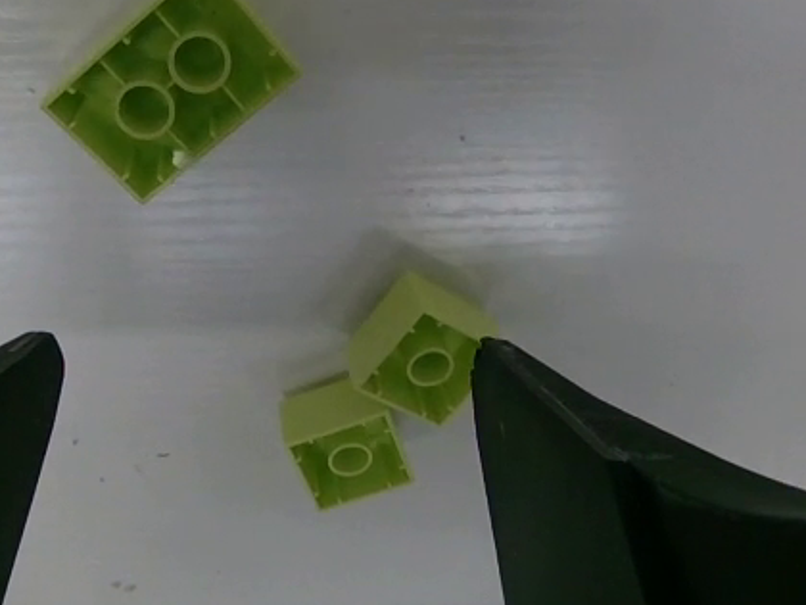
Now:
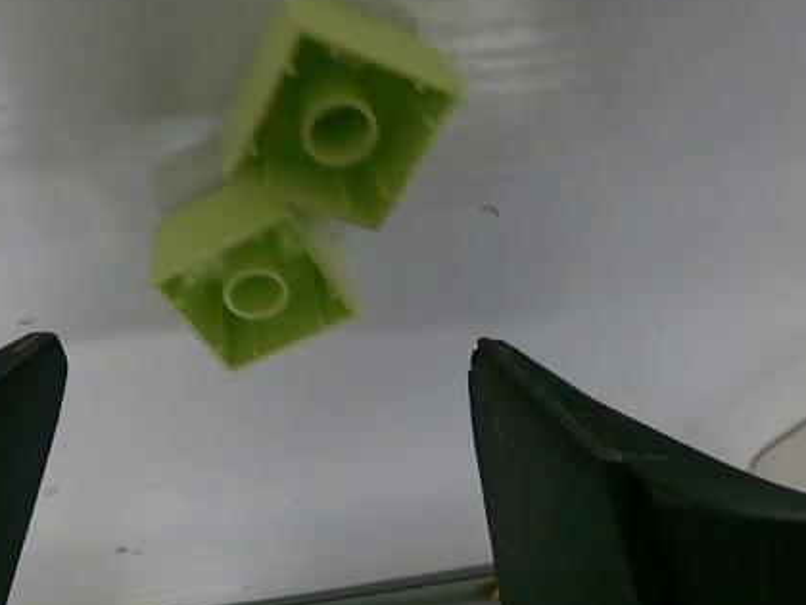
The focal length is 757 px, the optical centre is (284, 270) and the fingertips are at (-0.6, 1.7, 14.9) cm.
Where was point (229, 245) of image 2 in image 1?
[344, 428]
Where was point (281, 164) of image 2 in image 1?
[388, 381]
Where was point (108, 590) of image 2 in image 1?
out of view
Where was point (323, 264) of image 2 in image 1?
[401, 445]
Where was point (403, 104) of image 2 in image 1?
[469, 354]
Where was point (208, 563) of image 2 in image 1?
out of view
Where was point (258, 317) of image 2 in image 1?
[347, 475]
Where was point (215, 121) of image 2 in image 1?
[337, 339]
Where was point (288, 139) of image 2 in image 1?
[398, 368]
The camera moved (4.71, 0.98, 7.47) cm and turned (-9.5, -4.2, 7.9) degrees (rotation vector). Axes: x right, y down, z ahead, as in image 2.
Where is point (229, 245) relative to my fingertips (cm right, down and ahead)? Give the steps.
Match in image 1: (344, 428)
Lens distortion: small
Without the rotation = (344, 428) rotated by (9.5, 4.2, -7.9) degrees = (411, 288)
Shift in x = 411 - 229 = 182 px
Pixels from centre = 411 - 284 = 127 px
Depth = (focal length * move right - pixels from centre * move ahead) / shift = (757 * 4.71 - 127 * 7.47) / 182 = (3565.47 - 948.69) / 182 = 2616.78 / 182 = 14.4 cm
Right of the camera = (x - centre x) * depth / focal length = (229 - 284) * 14.4 / 757 = -1.0 cm
Down from the camera = (y - centre y) * depth / focal length = (245 - 270) * 14.4 / 757 = -0.5 cm
From the fingertips = (right, down, depth) - fingertips = (-1.0, -0.5, 14.4) - (-0.6, 1.7, 14.9) = (-0.4, -2.2, -0.5) cm
Between the fingers? maybe
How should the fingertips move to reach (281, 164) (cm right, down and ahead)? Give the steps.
Match in image 1: (388, 381)
Lens distortion: small
Without the rotation = (388, 381) rotated by (9.5, 4.2, -7.9) degrees = (450, 236)
Shift in x = 450 - 281 = 169 px
Pixels from centre = 450 - 284 = 166 px
Depth = (focal length * move right - pixels from centre * move ahead) / shift = (757 * 4.71 - 166 * 7.47) / 169 = (3565.47 - 1240.02) / 169 = 2325.45 / 169 = 13.8 cm
Right of the camera = (x - centre x) * depth / focal length = (281 - 284) * 13.8 / 757 = -0.1 cm
Down from the camera = (y - centre y) * depth / focal length = (164 - 270) * 13.8 / 757 = -1.9 cm
From the fingertips = (right, down, depth) - fingertips = (-0.1, -1.9, 13.8) - (-0.6, 1.7, 14.9) = (0.5, -3.6, -1.1) cm
Between the fingers? no
